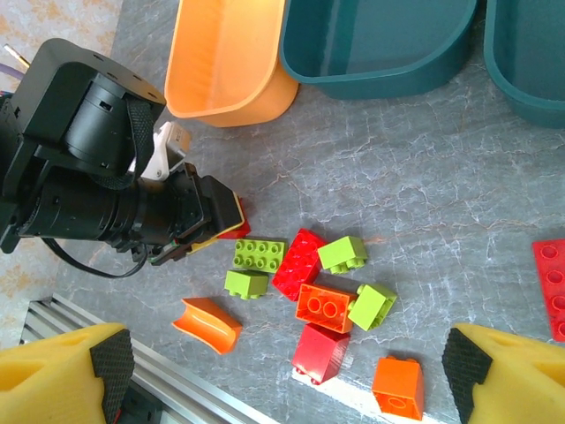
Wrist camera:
> In the wrist view, how should the gripper be shifted to sit in line with the light orange container @ (228, 79)? (in millimeters)
75 mm to the left and 28 mm up to line up with the light orange container @ (228, 79).
> Relative to the hand, does the glossy red brick @ (548, 252) fall on the left or right?
right
> What advance is still needed to bring the fingertips level with the red lego @ (301, 265)? (in millimeters)
About 198 mm along the axis.
> If the gripper were to line up with the red lego @ (301, 265), would it shift left or right?
Confirmed: right.
